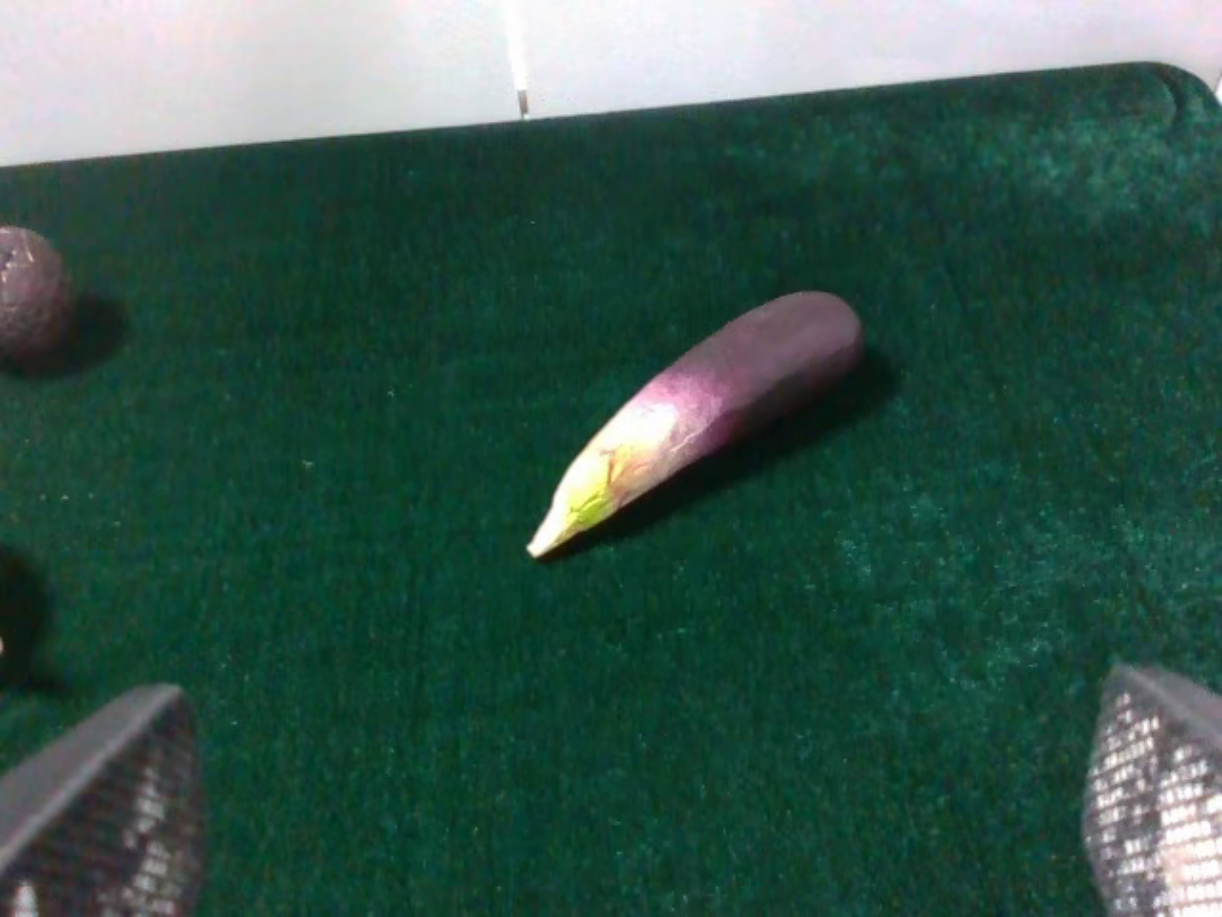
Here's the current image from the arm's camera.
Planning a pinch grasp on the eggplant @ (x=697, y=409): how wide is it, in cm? 3.9
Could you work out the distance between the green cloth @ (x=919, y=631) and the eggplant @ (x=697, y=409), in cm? 12.0
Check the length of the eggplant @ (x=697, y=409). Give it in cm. 15.0
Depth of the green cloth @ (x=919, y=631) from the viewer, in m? 0.436
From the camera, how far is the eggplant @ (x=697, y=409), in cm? 46.7
